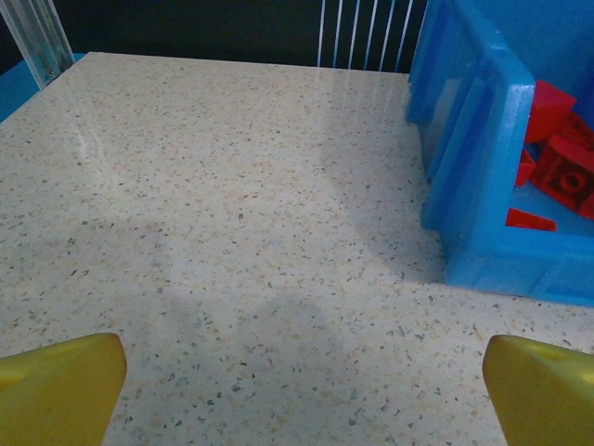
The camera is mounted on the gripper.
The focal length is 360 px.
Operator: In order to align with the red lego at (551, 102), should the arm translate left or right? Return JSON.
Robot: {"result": "right"}
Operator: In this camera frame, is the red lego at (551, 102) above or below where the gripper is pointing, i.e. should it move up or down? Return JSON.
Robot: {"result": "up"}
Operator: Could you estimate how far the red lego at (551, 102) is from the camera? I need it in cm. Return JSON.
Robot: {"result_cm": 24.5}
